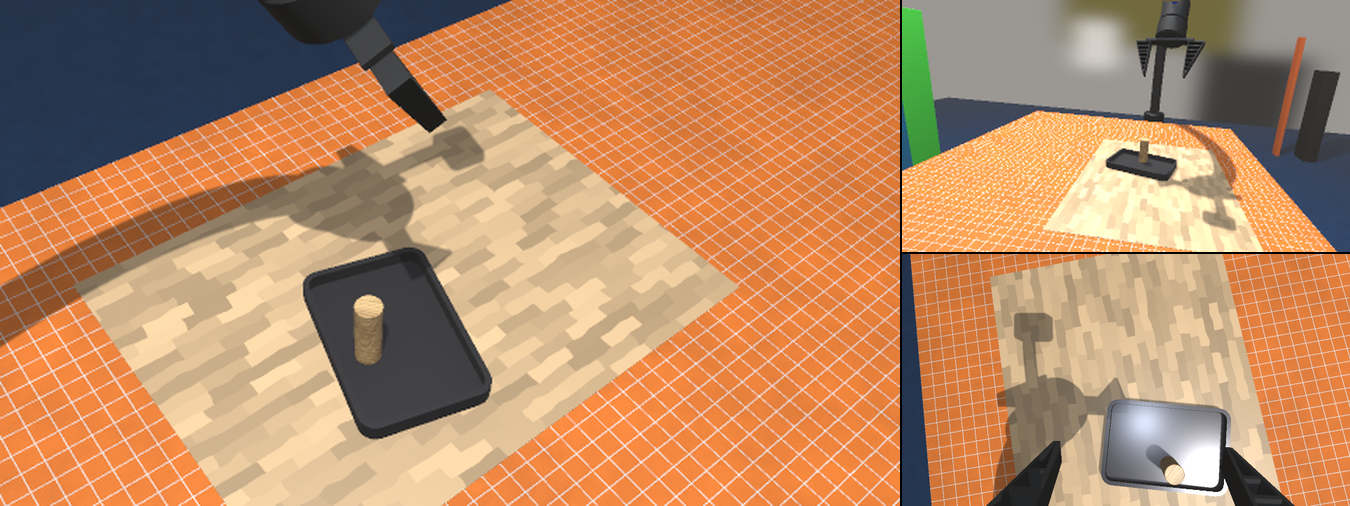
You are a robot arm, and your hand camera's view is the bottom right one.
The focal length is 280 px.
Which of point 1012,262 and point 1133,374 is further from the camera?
point 1012,262

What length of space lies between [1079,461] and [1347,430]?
349 millimetres

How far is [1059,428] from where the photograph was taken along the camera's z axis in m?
0.368

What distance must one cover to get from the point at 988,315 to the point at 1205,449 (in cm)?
34.9

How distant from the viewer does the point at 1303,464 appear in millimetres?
352

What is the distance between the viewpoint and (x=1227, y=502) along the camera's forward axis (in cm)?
34.9

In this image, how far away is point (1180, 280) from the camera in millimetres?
386

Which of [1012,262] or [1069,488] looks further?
[1012,262]

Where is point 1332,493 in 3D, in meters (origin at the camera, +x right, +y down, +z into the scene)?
(0.260, 0.142, 0.346)

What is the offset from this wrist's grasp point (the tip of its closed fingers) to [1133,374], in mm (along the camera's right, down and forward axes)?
(2, -46, 232)

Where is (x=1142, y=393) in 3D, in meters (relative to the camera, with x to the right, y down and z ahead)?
(0.023, 0.018, 0.369)

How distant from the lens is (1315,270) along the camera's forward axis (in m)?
0.382

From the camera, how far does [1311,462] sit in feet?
1.154

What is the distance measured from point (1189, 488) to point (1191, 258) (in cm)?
31.0

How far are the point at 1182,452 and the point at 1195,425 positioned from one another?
38 millimetres

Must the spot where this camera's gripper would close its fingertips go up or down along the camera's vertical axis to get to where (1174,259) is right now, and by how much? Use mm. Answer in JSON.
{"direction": "up", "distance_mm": 208}

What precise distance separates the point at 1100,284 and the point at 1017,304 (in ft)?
0.398

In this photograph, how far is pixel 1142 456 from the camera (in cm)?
35.6

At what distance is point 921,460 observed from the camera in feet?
4.217

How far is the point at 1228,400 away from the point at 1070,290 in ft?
0.869

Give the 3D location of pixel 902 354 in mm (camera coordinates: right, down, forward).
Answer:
(-1095, -122, 1350)

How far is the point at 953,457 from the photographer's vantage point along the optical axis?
368 millimetres

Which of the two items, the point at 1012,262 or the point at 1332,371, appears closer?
the point at 1332,371

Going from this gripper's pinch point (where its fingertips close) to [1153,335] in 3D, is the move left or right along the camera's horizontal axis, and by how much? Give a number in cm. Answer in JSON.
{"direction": "right", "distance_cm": 3.0}

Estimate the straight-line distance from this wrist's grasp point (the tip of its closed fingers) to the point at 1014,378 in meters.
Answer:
0.289
